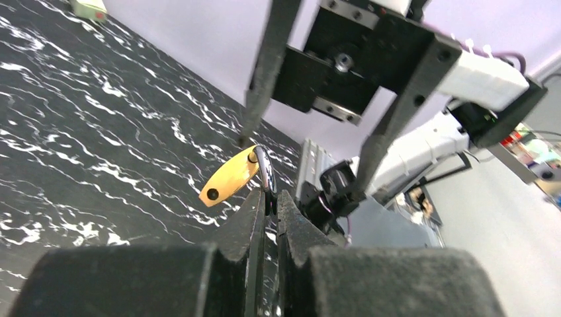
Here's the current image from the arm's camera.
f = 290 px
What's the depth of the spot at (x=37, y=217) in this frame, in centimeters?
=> Estimated at 33.0 cm.
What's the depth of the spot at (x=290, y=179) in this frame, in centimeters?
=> Estimated at 67.7 cm.
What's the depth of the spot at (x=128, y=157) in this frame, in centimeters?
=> Estimated at 45.5 cm.
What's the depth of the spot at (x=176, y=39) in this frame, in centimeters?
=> Estimated at 72.5 cm.
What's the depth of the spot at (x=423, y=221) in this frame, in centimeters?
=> Estimated at 93.3 cm.
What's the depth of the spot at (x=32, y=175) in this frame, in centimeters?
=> Estimated at 35.7 cm.
